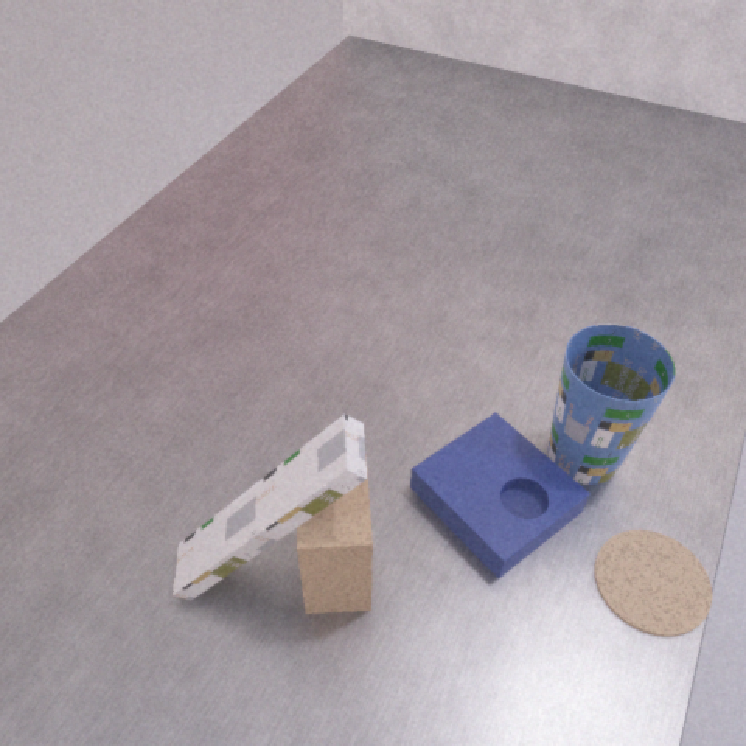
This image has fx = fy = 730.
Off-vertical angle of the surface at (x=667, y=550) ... 90°
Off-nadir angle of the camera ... 42°
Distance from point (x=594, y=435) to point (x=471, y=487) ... 12.1 cm
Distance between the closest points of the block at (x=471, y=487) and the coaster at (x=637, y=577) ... 3.5 cm
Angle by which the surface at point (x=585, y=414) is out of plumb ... 4°
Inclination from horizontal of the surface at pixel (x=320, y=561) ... 90°
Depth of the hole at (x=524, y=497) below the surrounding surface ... 1.6 cm
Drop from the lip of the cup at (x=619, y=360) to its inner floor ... 13.7 cm
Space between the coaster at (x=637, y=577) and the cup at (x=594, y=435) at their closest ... 5.6 cm
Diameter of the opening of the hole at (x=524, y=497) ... 4.5 cm
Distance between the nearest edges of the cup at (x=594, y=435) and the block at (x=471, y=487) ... 1.4 cm
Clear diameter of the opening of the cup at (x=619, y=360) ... 9.2 cm
